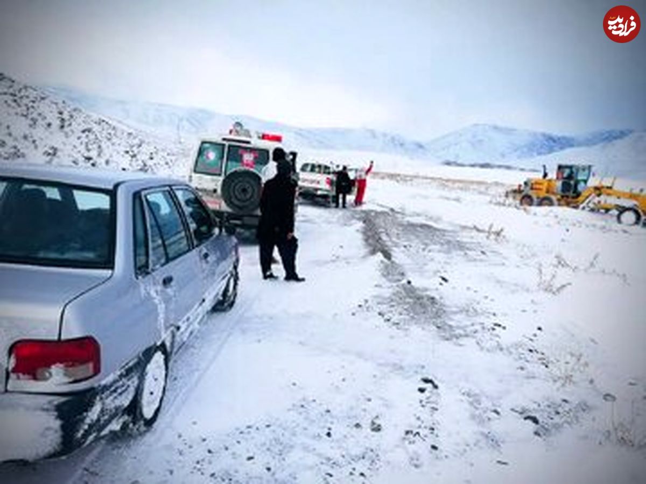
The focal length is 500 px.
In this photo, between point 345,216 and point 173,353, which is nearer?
point 173,353

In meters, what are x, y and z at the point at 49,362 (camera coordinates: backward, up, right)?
(-2.59, -0.62, -1.42)

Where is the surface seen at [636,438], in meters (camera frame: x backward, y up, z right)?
(-4.42, -1.73, 2.77)

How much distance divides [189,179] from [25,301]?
8.53m

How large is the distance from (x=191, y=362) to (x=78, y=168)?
2116mm

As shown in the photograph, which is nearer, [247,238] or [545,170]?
[247,238]

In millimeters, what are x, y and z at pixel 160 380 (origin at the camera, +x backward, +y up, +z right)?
(-3807, -1054, -1238)

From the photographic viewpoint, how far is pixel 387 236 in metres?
14.4

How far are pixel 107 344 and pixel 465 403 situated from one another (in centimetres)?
334

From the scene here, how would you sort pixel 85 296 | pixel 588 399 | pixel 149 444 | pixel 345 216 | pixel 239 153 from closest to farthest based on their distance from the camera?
pixel 85 296 → pixel 149 444 → pixel 588 399 → pixel 239 153 → pixel 345 216

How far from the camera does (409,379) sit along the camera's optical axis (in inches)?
200

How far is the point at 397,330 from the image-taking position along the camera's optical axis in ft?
21.2

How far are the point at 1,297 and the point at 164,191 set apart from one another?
1.94 m

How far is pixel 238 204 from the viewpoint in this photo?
10.0 m

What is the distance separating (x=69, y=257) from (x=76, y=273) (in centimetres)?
25

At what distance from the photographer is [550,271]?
11.3m

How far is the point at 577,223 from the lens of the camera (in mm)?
23562

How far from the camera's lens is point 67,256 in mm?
3186

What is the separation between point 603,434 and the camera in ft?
14.6

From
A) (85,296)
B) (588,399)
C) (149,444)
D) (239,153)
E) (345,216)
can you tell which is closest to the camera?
(85,296)

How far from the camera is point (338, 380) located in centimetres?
492

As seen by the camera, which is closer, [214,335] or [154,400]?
[154,400]

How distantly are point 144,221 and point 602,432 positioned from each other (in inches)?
170
